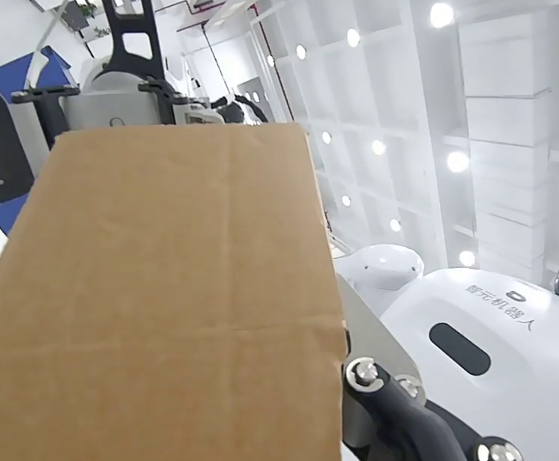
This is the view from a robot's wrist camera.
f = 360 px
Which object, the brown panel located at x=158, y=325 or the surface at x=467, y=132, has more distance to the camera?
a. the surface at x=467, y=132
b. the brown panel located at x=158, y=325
a
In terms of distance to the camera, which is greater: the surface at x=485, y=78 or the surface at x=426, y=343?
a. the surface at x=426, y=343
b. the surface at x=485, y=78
b
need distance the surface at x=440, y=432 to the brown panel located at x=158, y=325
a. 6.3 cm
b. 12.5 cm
a
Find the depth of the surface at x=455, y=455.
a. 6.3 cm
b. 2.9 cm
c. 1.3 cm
a
